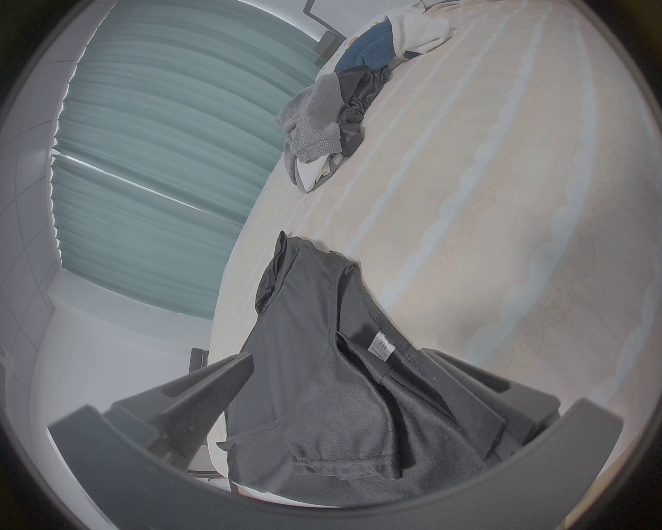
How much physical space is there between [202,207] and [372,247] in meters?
1.771

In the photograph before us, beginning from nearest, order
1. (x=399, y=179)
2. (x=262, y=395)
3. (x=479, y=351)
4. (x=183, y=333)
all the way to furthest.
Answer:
(x=479, y=351), (x=399, y=179), (x=262, y=395), (x=183, y=333)

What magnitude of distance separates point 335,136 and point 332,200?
0.349 ft

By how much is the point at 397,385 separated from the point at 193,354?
273.8 centimetres

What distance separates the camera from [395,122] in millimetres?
205

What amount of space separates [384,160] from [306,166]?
0.164 m

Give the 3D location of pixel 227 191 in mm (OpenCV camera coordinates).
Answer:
(-899, -641, 1366)

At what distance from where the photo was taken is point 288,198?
0.481m

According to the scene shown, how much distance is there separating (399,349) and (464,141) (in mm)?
188

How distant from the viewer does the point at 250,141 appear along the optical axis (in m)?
1.168

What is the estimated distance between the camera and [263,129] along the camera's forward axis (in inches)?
44.92

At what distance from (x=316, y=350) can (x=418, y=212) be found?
172 mm

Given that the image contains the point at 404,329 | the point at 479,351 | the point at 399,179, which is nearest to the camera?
the point at 479,351

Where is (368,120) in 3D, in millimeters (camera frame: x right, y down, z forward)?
(70, -267, 271)

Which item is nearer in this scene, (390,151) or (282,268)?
(390,151)

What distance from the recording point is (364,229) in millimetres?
192

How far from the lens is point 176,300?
6.210 ft

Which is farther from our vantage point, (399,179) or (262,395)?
(262,395)

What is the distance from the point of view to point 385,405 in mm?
102

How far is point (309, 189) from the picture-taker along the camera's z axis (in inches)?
13.17

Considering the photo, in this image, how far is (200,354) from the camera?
1874 millimetres

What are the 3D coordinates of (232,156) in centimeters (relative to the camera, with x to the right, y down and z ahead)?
(-78.8, -87.3, 119.7)

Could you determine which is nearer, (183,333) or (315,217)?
(315,217)
